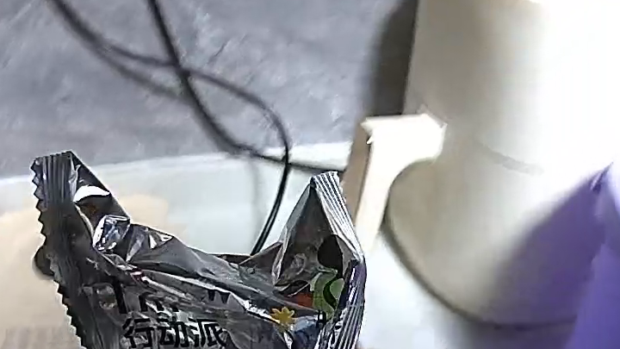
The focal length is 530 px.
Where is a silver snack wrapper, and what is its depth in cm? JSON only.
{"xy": [166, 314], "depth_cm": 11.7}
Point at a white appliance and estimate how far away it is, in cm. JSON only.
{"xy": [544, 74], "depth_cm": 27.4}
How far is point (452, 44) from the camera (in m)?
0.33
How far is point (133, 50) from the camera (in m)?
0.41
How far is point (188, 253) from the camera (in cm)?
11.9
